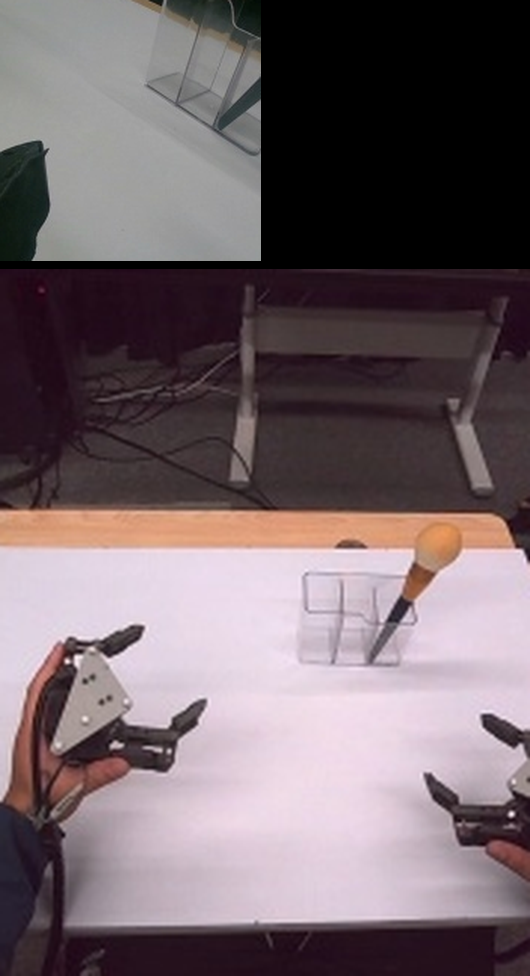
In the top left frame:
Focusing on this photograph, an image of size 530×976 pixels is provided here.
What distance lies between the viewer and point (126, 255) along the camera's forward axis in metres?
0.166

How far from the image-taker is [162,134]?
0.257m

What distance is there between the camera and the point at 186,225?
0.617ft

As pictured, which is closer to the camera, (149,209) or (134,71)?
(149,209)

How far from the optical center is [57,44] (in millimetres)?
350

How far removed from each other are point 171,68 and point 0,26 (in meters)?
0.196

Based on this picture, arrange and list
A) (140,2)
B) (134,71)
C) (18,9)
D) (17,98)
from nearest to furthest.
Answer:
(17,98), (134,71), (18,9), (140,2)

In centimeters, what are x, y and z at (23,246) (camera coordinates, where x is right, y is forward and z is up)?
(-2.6, 8.0, -2.8)

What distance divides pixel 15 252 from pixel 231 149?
212 millimetres

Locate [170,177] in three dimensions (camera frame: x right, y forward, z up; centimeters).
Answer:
(2.7, 21.8, -3.2)

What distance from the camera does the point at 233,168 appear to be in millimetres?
238

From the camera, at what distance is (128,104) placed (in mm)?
282

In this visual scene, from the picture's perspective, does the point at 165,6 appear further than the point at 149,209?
Yes

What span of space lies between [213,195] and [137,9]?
37.3 centimetres

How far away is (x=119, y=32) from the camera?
1.353ft

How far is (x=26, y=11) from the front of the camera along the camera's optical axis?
40.5 centimetres

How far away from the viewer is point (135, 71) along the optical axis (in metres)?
0.335

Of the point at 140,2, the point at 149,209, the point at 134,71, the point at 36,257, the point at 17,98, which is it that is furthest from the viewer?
the point at 140,2

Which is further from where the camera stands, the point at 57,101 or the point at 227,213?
the point at 57,101

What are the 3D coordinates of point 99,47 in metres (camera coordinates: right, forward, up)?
(-0.033, 0.365, 0.092)

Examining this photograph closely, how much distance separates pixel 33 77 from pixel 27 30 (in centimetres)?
10.0

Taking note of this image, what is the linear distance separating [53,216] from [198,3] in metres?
0.182

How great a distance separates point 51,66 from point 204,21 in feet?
0.479
